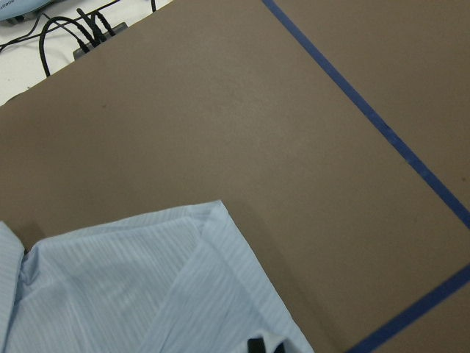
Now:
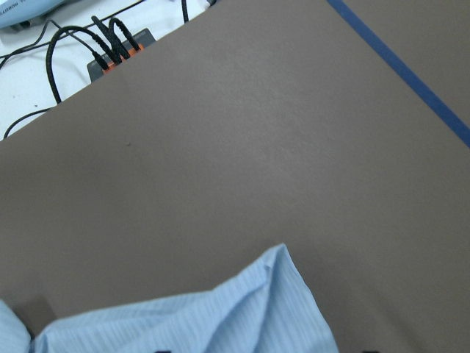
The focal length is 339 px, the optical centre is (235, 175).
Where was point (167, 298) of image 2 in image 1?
[132, 216]
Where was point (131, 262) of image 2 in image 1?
[104, 193]
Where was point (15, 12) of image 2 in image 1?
[12, 7]
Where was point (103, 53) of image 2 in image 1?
[87, 42]
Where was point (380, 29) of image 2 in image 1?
[299, 17]
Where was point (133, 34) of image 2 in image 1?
[112, 27]
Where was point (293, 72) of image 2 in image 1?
[233, 50]
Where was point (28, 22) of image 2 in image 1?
[22, 17]
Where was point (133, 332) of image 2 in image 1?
[105, 242]
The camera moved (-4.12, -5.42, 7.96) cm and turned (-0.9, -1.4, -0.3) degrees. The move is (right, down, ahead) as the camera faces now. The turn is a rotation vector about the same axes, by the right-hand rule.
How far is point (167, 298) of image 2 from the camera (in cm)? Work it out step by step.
Same point in image 1: (132, 216)
Lens distortion: small
Without the rotation = (132, 216) rotated by (0.9, 1.4, 0.3) degrees = (141, 210)
Parallax in y = 210 - 298 = -88 px
Pixels from centre = 210 - 175 = 35 px
Depth = (focal length * move down - pixels from centre * move ahead) / parallax = (339 * (-5.42) - 35 * 7.96) / (-88) = (-1837.38 - 278.6) / (-88) = -2115.98 / (-88) = 24.0 cm
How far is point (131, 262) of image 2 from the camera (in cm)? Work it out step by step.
Same point in image 1: (104, 193)
Lens distortion: small
Without the rotation = (104, 193) rotated by (0.9, 1.4, 0.3) degrees = (113, 187)
Parallax in y = 187 - 262 = -75 px
Pixels from centre = 187 - 175 = 12 px
Depth = (focal length * move down - pixels from centre * move ahead) / parallax = (339 * (-5.42) - 12 * 7.96) / (-75) = (-1837.38 - 95.52) / (-75) = -1932.9 / (-75) = 25.8 cm
